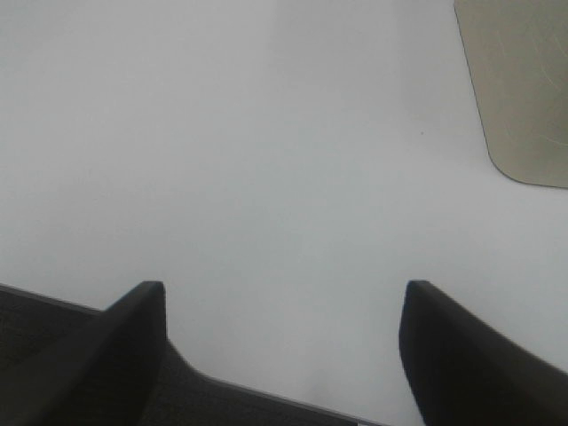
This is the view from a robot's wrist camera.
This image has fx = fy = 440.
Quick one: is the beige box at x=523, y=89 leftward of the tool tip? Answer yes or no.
No
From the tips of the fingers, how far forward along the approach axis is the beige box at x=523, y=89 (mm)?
293
